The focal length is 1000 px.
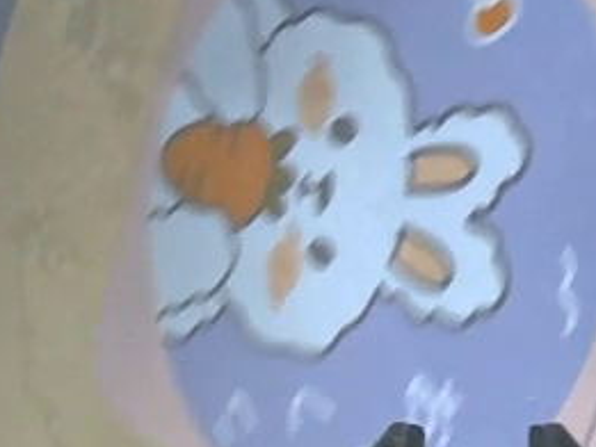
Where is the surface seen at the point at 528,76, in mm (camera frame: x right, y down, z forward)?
(51, -32, 217)

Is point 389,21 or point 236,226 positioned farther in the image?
point 236,226

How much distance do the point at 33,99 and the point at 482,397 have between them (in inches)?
13.22

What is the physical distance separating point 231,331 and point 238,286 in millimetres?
13

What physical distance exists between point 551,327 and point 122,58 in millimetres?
282

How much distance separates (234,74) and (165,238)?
0.054 meters

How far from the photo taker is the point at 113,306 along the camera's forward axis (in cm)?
33.1

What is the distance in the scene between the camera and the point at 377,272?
245 millimetres

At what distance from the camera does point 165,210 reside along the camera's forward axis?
31.1 centimetres

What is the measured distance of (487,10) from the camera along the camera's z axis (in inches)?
8.91

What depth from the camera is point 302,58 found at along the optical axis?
0.272m

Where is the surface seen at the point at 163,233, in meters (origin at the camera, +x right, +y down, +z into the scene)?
(-0.039, 0.004, 0.311)

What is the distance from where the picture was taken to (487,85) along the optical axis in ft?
0.737

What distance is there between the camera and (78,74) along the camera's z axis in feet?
1.540

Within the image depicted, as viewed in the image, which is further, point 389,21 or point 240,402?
point 240,402

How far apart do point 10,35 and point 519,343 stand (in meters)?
0.373

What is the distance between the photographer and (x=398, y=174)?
9.56 inches

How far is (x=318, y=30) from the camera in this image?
26.9 centimetres

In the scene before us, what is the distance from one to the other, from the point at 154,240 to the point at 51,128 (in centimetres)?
18.6

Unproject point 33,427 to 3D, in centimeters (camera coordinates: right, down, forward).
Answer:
(-11.9, 9.4, 47.6)
